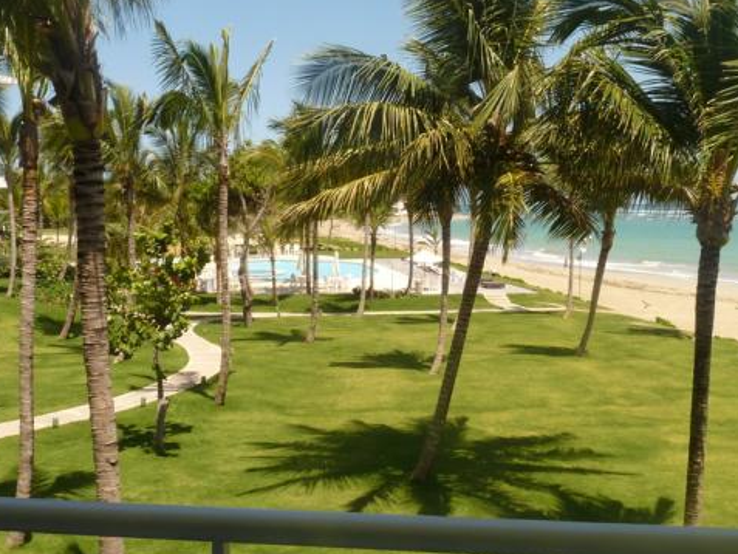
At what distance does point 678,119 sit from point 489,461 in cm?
801

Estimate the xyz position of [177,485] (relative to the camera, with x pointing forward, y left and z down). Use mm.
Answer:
(16214, 3428, 3718)

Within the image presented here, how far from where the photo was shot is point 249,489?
617 inches

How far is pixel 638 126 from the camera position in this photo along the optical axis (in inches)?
460

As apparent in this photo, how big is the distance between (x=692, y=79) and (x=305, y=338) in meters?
23.6

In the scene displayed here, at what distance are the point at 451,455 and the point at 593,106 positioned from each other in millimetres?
8037

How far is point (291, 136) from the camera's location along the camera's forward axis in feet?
50.1

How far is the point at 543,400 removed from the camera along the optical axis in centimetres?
2328

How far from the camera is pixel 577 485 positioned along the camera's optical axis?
15984mm

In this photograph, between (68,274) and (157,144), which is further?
(68,274)

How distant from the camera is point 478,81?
48.9 ft

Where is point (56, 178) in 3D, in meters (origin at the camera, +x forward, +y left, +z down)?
(47.57, 16.35, -5.13)

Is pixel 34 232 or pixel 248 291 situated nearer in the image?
pixel 34 232

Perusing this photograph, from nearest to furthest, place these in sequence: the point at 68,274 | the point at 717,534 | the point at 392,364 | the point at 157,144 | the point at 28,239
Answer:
the point at 717,534 → the point at 28,239 → the point at 392,364 → the point at 157,144 → the point at 68,274

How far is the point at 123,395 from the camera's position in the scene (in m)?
23.2

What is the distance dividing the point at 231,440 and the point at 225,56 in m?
8.68

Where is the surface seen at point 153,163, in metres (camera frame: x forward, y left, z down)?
(37.80, 8.93, -4.72)

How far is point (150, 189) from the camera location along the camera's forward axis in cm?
4079

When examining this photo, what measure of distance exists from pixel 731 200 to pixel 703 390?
2.52 m

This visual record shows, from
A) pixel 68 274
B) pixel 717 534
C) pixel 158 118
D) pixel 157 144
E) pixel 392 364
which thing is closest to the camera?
pixel 717 534

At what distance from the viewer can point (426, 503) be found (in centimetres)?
1519

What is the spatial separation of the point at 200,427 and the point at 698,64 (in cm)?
1319

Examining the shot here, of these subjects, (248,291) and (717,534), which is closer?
(717,534)
